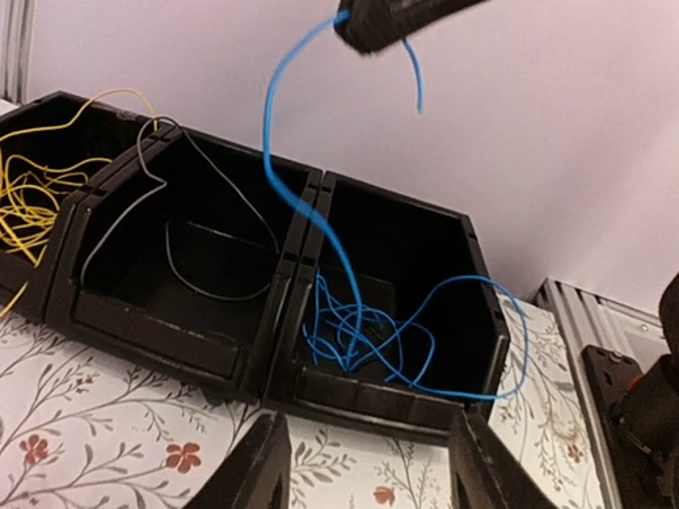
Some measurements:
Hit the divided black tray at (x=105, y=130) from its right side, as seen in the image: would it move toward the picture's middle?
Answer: No.
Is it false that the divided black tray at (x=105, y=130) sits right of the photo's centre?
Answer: Yes.
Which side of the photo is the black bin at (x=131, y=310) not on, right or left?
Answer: Right.
